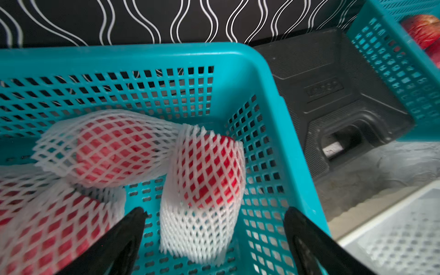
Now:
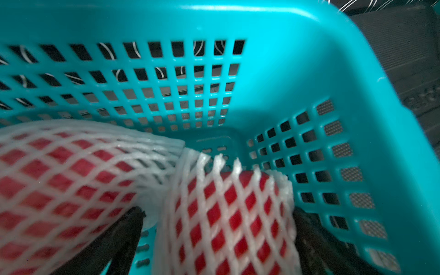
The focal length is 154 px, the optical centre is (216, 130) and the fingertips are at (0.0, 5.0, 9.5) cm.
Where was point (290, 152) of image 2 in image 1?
[243, 125]
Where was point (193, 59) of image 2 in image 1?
[188, 76]
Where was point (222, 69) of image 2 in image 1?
[203, 80]
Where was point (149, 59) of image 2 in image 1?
[167, 76]
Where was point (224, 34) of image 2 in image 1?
[202, 64]
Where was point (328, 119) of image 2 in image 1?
[255, 104]
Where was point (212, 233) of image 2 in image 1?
[197, 163]
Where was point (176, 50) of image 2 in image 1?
[179, 72]
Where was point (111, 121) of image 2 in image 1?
[141, 111]
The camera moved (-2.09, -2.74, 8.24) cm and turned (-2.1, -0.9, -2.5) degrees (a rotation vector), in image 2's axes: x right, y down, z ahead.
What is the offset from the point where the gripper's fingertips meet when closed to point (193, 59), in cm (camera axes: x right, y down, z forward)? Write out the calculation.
Match in image 1: (188, 76)
Lens distortion: small
Without the rotation = (188, 76) rotated by (2.1, 0.9, 2.5) degrees = (193, 69)
Disparity in y = 69 - 59 = 10 px
Pixels from centre = 69 - 130 = -61 px
Depth = (focal length * move down - pixels from centre * move ahead) / disparity = (154 * (-2.74) - (-61) * 8.24) / 10 = (-421.96 - (-502.64)) / 10 = 80.68 / 10 = 8.1 cm
Right of the camera: about -1.2 cm
Down from the camera: about -3.5 cm
From the fingertips = (right, down, depth) - fingertips = (-1.2, -3.5, 8.1) - (0.0, 5.0, 9.5) = (-1.2, -8.5, -1.4) cm
Between the fingers? no
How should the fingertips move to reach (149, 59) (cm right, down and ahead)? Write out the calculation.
Match in image 1: (167, 76)
Lens distortion: small, but non-square pixels can throw off triangulation
Estimated depth: about 8.0 cm
Right of the camera: about -3.5 cm
Down from the camera: about -3.4 cm
From the fingertips = (right, down, depth) - fingertips = (-3.5, -3.4, 8.0) - (0.0, 5.0, 9.5) = (-3.5, -8.4, -1.5) cm
Between the fingers? no
